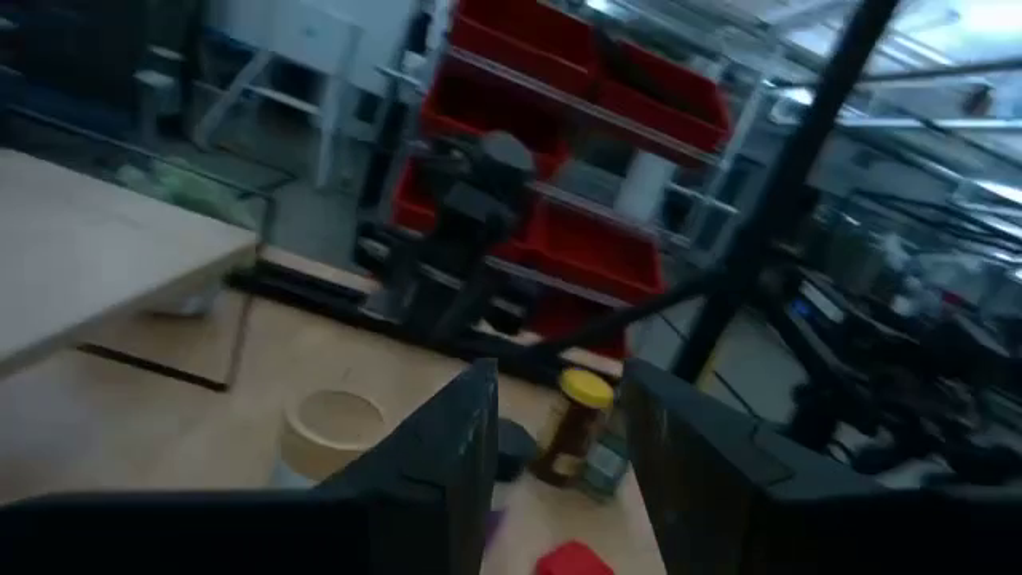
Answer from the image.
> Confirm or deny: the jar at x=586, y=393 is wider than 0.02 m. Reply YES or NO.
YES
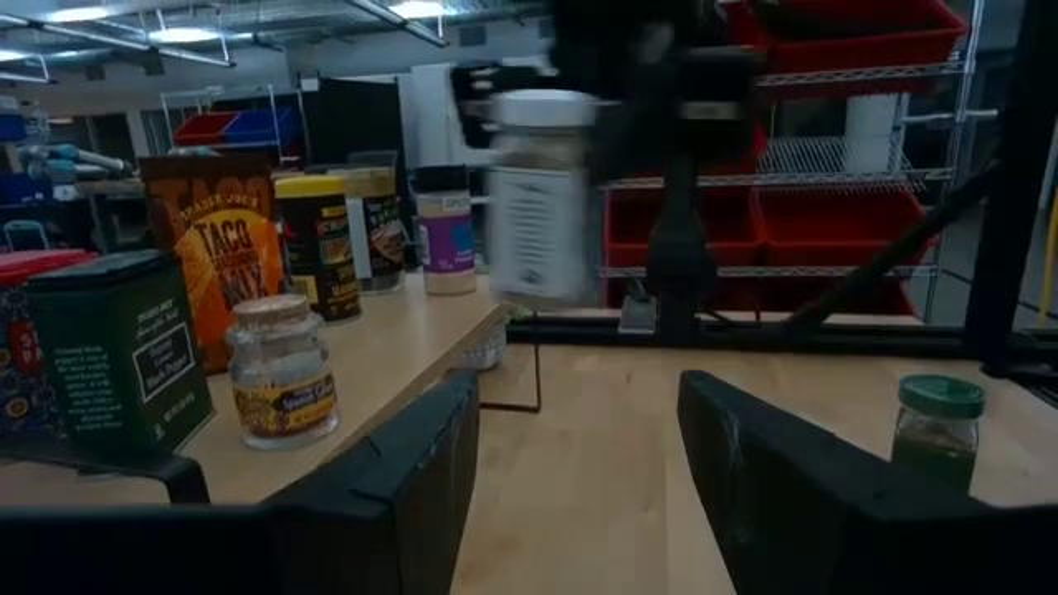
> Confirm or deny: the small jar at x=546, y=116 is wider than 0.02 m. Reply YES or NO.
YES
